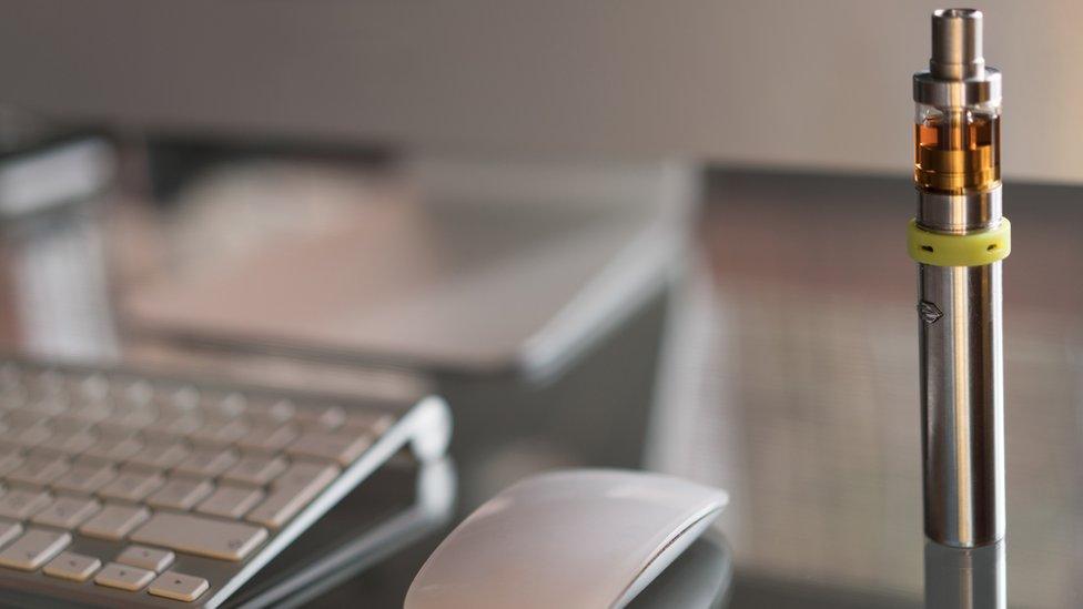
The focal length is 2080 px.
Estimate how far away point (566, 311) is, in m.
0.750
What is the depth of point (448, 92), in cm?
67.8
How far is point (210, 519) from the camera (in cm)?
57.5
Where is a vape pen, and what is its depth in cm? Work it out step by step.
Position in the image: (961, 284)
Opposite edges: (957, 9), (965, 546)
Span in pixels = sqrt((965 - 957)^2 + (546 - 9)^2) = 537 px
True span: about 13.5 cm
Distance from the camera = focal length * true span / span in pixels = 2080 * 13.5 / 537 = 52.3 cm
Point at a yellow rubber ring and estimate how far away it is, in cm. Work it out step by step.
Position in the image: (960, 245)
Opposite edges: (907, 247), (1011, 244)
Span in pixels = sqrt((1011 - 907)^2 + (247 - 244)^2) = 104 px
True span: about 2.6 cm
Distance from the camera = focal length * true span / span in pixels = 2080 * 2.6 / 104 = 52.0 cm
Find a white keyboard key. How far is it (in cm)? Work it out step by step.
Position in the image: (200, 536)
Opposite edges: (135, 529), (262, 541)
Span in pixels = sqrt((262 - 135)^2 + (541 - 529)^2) = 128 px
True span: about 3.5 cm
Distance from the camera = focal length * true span / span in pixels = 2080 * 3.5 / 128 = 56.9 cm
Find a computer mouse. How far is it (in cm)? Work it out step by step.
Position in the image: (566, 542)
Opposite edges: (411, 585), (726, 500)
Span in pixels = sqrt((726 - 411)^2 + (585 - 500)^2) = 326 px
True span: about 8.3 cm
Distance from the camera = focal length * true span / span in pixels = 2080 * 8.3 / 326 = 53.0 cm
